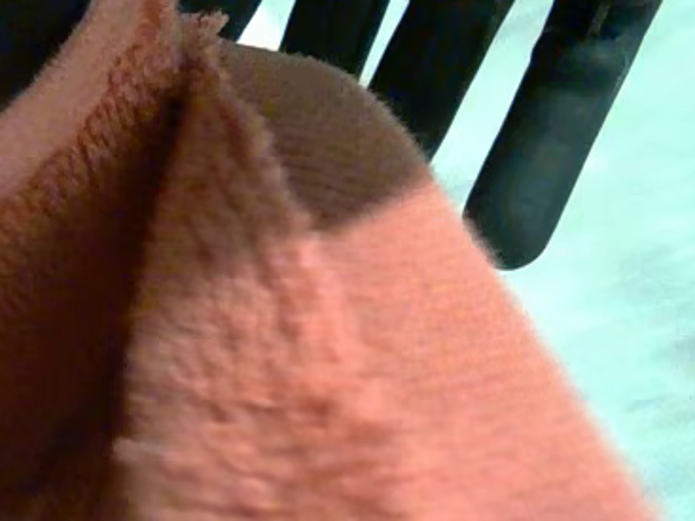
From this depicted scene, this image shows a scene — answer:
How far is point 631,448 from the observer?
558 mm

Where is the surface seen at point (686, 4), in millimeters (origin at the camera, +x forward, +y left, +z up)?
(503, -220, 167)

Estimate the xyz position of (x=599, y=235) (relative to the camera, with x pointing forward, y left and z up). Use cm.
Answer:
(54.8, -17.7, 1.8)

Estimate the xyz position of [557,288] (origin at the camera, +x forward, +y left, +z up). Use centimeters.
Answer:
(56.6, -15.3, -2.1)

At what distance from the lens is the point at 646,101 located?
0.522m

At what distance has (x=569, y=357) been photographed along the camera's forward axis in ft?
1.869

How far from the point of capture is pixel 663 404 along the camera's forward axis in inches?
21.47

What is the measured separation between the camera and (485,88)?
0.568 metres

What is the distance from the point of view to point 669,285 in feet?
1.747

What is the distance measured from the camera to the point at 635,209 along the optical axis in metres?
0.535

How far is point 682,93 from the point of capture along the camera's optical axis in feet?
1.679

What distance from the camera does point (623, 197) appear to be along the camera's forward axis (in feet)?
1.762
